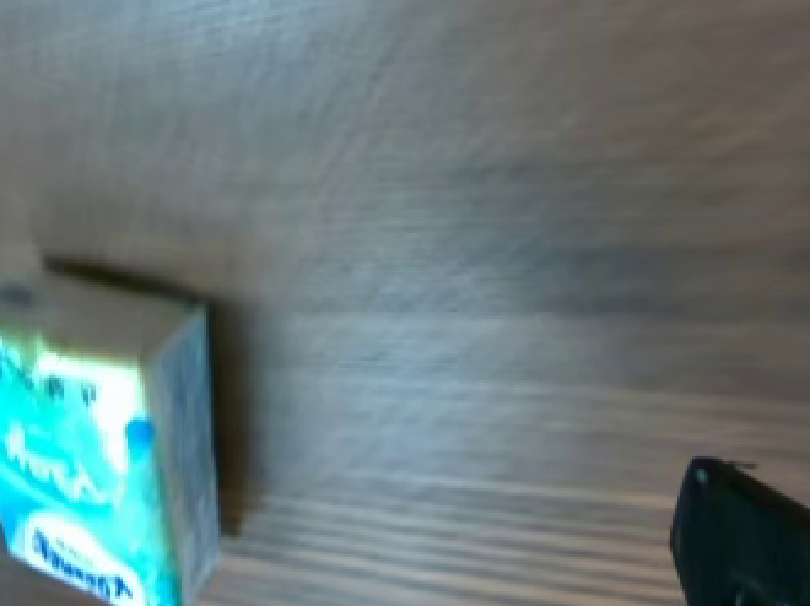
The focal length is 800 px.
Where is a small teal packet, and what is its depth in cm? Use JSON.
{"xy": [79, 349], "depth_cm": 14.9}
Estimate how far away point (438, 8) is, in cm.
11.6
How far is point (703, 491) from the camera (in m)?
0.089
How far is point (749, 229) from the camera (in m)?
0.108
